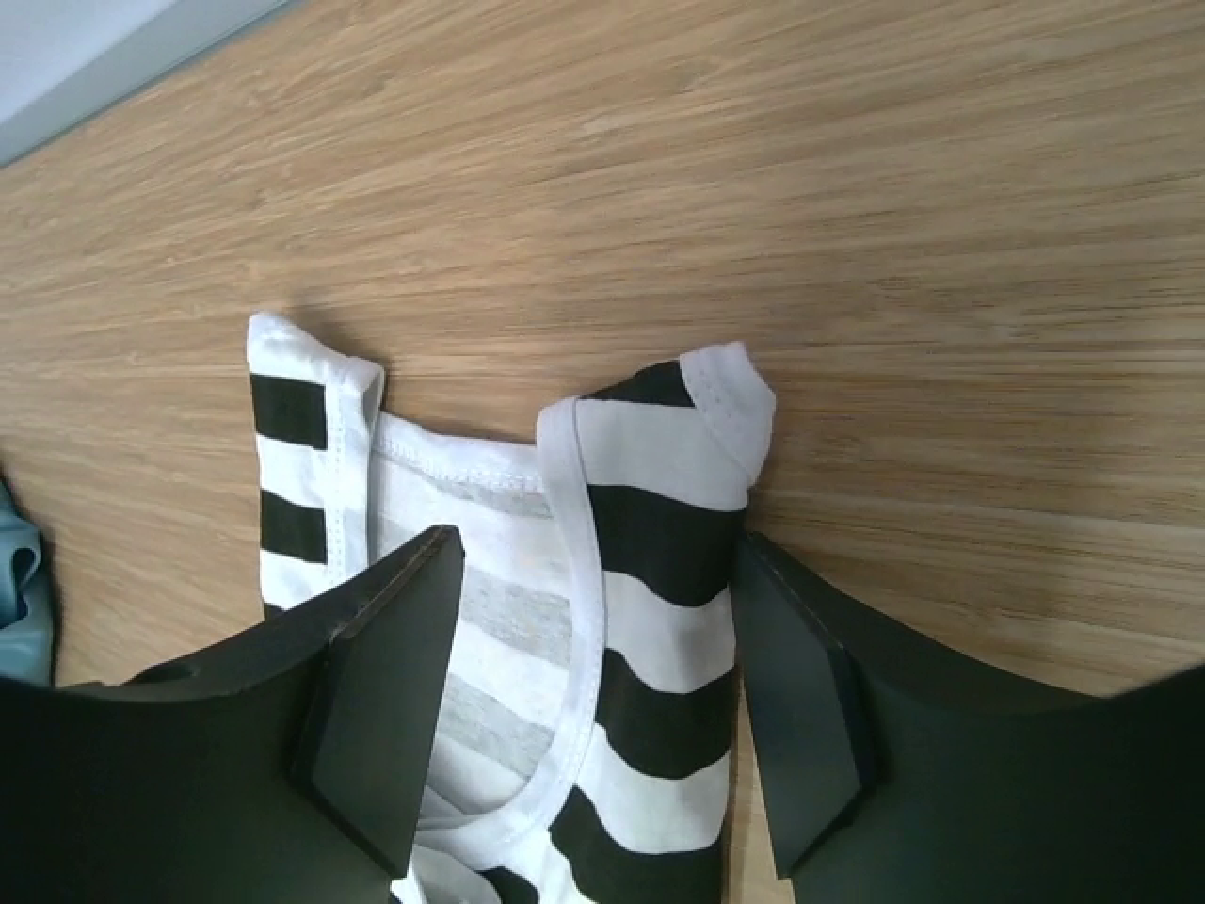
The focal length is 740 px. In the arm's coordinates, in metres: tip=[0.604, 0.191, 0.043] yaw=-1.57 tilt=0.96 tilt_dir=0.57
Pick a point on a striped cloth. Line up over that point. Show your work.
Striped cloth: pixel (578, 773)
Spot straight below the gripper: (602, 537)
Gap right in the image ~ -0.012 m
Gap up in the image ~ -0.059 m
Image right, in the arm's axes = (cos(yaw), sin(yaw)) = (cos(-1.57), sin(-1.57)) = (0.001, -1.000)
Image up, in the arm's axes = (-sin(yaw), cos(yaw)) = (1.000, 0.001)
Move = gap right * image right + gap up * image up = -0.012 * (0.001, -1.000) + (-0.059) * (1.000, 0.001) = (-0.059, 0.012) m
New position = tip + move = (0.604, 0.191) + (-0.059, 0.012) = (0.545, 0.203) m
Length of the move = sqrt((-0.059)**2 + 0.012**2) = 0.060 m
Lined up already (within 0.02 m)? 0.060 >= 0.02, so no
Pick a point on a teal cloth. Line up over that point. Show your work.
Teal cloth: pixel (27, 607)
Spot straight below the gripper: (602, 537)
Gap right in the image ~ -0.416 m
Gap up in the image ~ -0.104 m
Image right, in the arm's axes = (cos(yaw), sin(yaw)) = (cos(-1.57), sin(-1.57)) = (0.001, -1.000)
Image up, in the arm's axes = (-sin(yaw), cos(yaw)) = (1.000, 0.001)
Move = gap right * image right + gap up * image up = -0.416 * (0.001, -1.000) + (-0.104) * (1.000, 0.001) = (-0.104, 0.416) m
New position = tip + move = (0.604, 0.191) + (-0.104, 0.416) = (0.500, 0.607) m
Length of the move = sqrt((-0.104)**2 + 0.416**2) = 0.429 m
Lined up already (within 0.02 m)? 0.429 >= 0.02, so no
